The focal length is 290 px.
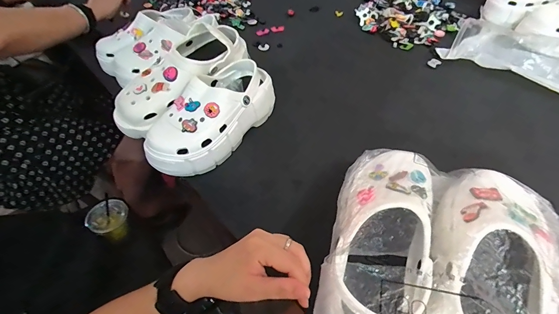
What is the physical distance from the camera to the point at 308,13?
0.82 metres

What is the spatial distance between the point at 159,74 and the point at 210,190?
710 millimetres

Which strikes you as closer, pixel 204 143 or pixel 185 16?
pixel 204 143

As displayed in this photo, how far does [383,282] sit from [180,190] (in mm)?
1029

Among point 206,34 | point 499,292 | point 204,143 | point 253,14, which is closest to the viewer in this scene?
point 499,292

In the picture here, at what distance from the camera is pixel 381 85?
619 millimetres

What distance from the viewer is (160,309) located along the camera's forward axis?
0.33 metres

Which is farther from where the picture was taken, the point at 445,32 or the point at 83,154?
the point at 83,154

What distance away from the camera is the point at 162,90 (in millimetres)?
494

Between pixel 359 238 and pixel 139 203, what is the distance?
1.10 metres

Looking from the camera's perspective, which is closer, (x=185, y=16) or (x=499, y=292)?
(x=499, y=292)

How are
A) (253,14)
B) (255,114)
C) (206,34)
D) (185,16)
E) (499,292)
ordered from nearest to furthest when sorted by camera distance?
(499,292)
(255,114)
(206,34)
(185,16)
(253,14)

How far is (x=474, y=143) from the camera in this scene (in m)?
0.50

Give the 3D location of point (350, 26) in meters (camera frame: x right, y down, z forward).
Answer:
(0.188, -0.347, 0.783)

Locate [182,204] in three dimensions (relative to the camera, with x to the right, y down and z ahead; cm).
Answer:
(-40.3, 19.8, 122.2)

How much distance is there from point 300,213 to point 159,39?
464 millimetres

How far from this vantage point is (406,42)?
2.315ft

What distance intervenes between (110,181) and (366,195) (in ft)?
3.21

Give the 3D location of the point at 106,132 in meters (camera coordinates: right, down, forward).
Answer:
(-0.566, -0.080, 0.963)

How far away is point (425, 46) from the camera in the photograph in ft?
2.25

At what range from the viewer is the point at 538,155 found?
18.81 inches

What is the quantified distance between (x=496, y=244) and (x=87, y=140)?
41.48 inches

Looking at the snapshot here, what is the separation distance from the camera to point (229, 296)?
0.993 feet
